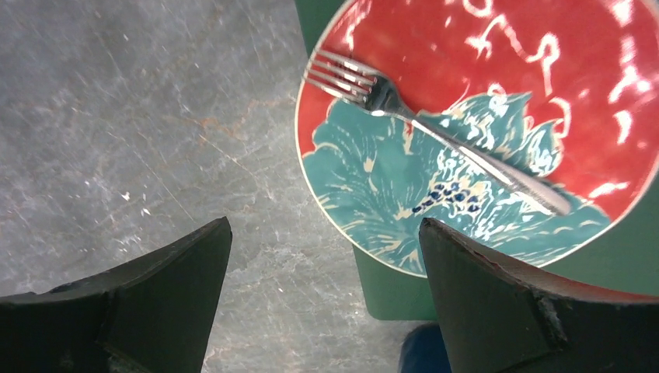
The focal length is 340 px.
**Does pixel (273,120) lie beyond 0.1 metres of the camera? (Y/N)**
Y.

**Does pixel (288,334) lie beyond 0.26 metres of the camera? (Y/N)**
Y.

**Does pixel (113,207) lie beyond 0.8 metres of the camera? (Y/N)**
N.

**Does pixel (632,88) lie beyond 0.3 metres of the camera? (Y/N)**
N.

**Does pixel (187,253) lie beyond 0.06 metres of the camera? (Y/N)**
Y.

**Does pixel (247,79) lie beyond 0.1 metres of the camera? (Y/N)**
Y.

